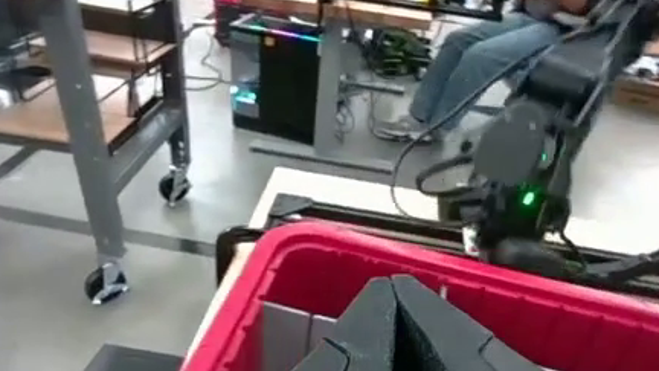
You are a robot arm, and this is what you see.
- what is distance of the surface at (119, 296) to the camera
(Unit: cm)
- I'd say 159.7 cm.
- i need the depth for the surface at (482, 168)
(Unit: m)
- It's about 0.473 m away.
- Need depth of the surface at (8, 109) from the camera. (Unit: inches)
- Estimated at 64.9 in.
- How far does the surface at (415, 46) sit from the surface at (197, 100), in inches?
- It comes to 54.4 in.
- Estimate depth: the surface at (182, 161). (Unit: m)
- Approximately 1.994 m.
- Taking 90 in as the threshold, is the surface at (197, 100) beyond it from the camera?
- Yes
